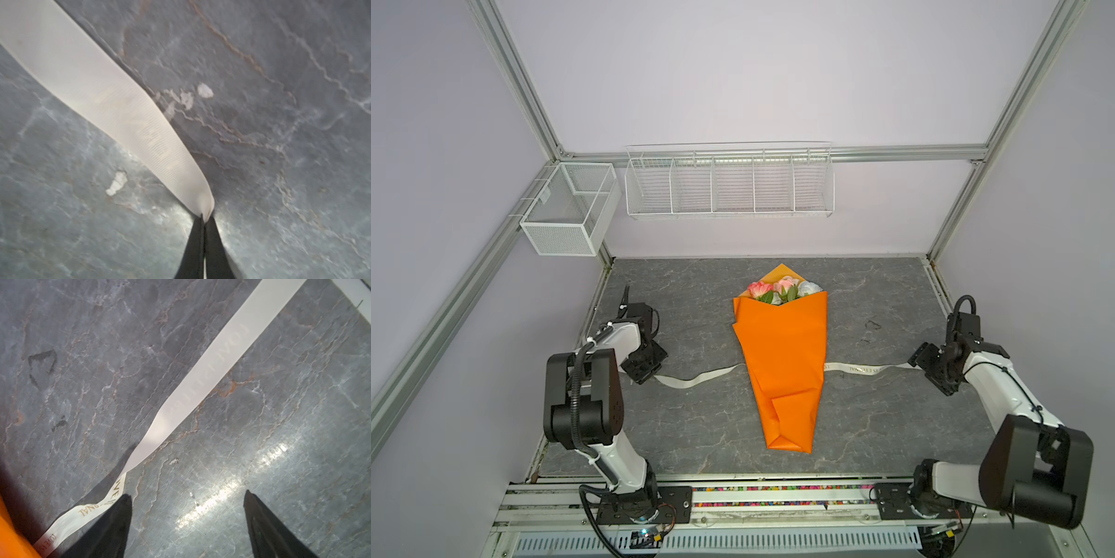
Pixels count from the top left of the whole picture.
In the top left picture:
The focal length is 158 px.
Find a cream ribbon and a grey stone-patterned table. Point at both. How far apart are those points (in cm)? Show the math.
Cream ribbon: at (110, 102), depth: about 7.6 cm
Grey stone-patterned table: at (313, 145), depth: about 8.4 cm
Offset across the image: about 10.6 cm
Depth offset = 8.4 - 7.6 = 0.8 cm
Total distance = sqrt(offset across the image^2 + depth offset^2) = sqrt(10.6^2 + 0.8^2) = 10.6 cm
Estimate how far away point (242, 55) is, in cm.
7.0
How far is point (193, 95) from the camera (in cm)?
7.6
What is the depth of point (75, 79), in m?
0.073
